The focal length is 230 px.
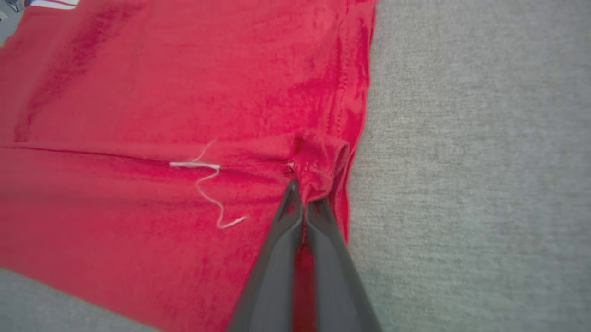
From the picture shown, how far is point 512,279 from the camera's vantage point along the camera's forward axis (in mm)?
76

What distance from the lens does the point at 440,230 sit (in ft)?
0.28

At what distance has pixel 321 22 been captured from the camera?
0.424 ft

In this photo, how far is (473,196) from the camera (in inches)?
3.42

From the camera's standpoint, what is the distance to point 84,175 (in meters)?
0.13

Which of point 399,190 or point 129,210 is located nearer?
point 399,190

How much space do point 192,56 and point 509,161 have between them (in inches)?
6.88

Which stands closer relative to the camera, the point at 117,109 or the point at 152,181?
the point at 152,181

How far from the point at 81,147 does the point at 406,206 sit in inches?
7.15

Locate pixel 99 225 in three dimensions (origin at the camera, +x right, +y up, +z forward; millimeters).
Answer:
(-102, -32, 115)

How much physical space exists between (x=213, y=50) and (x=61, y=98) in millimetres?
120

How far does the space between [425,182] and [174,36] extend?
0.18 metres

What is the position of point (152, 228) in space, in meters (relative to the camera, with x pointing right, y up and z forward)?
(-0.069, -0.031, 0.109)

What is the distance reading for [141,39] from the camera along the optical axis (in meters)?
0.16

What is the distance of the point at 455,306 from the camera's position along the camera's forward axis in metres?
0.08

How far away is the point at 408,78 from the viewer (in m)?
0.11

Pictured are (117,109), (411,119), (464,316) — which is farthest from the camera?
(117,109)
